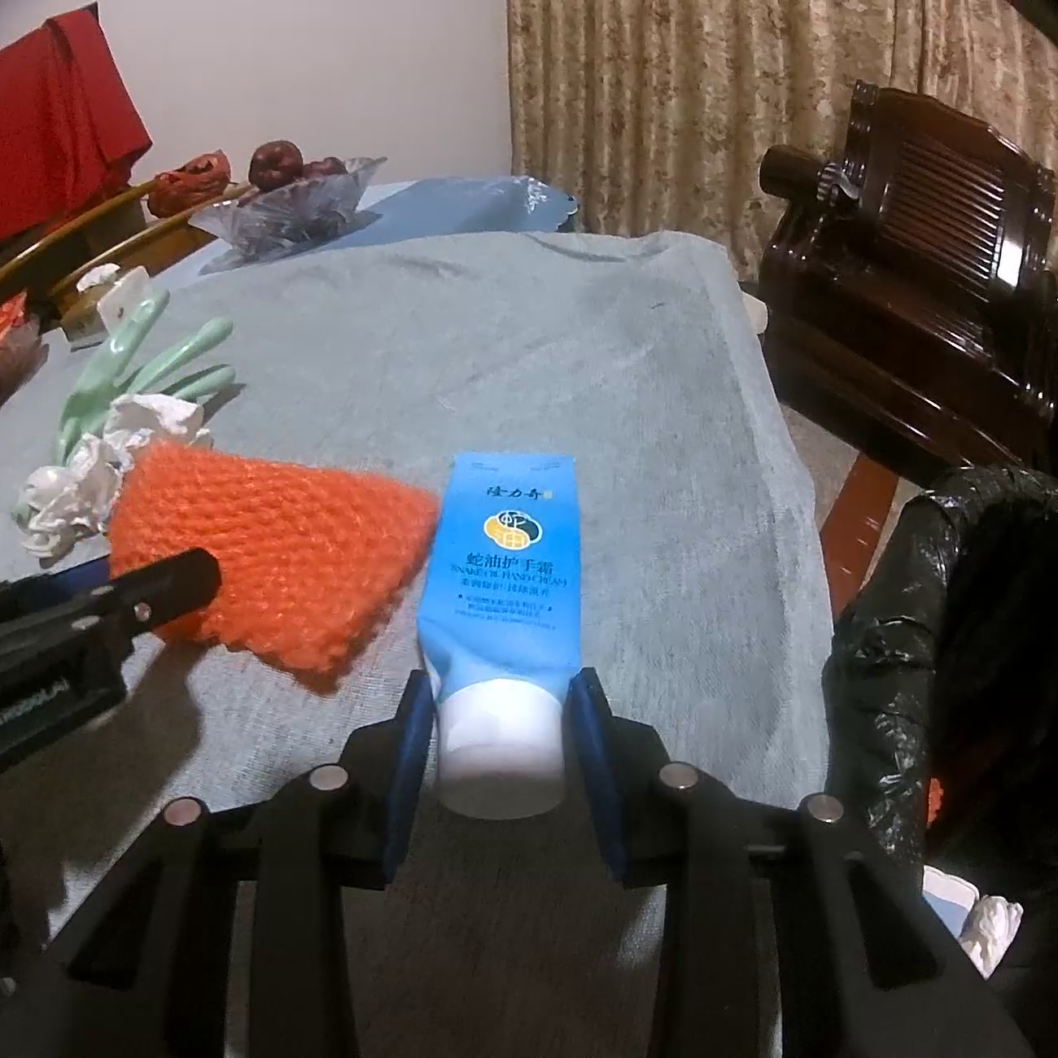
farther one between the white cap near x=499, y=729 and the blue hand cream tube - The blue hand cream tube
